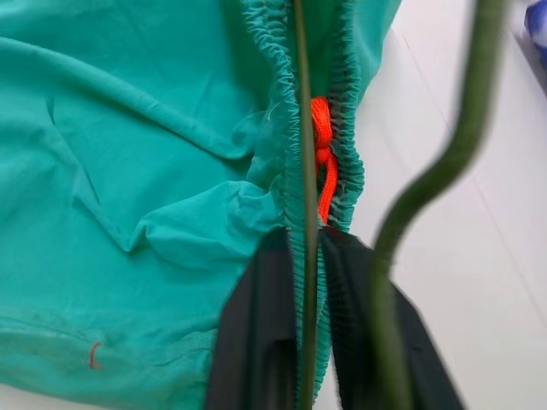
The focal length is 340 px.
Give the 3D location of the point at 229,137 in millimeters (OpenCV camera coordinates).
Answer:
(-21, -35, 177)

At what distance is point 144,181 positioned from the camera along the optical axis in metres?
0.16

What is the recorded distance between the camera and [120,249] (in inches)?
6.13

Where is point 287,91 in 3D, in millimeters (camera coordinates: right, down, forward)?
(5, -33, 97)

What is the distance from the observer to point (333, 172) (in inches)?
4.07

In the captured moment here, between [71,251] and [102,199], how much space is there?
0.03 metres

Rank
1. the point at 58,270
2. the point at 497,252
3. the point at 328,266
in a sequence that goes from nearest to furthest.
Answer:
the point at 328,266 → the point at 58,270 → the point at 497,252

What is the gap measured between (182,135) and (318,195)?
99 mm

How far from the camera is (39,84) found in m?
0.17

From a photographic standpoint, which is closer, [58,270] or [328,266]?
[328,266]

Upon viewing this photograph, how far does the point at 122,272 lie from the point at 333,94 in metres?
0.12

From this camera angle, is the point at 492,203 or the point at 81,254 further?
the point at 492,203

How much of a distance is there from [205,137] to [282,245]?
108mm

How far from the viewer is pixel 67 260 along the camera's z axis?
0.15 m

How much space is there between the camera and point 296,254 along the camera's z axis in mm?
96

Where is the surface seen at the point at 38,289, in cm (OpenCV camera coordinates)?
(-10.3, 3.7, 14.8)

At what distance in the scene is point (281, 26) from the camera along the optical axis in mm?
97

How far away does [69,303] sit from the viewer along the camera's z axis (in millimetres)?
147

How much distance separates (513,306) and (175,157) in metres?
0.29

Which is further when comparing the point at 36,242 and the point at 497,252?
the point at 497,252

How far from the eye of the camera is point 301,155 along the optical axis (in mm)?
97

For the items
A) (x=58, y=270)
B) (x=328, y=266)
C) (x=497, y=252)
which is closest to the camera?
(x=328, y=266)
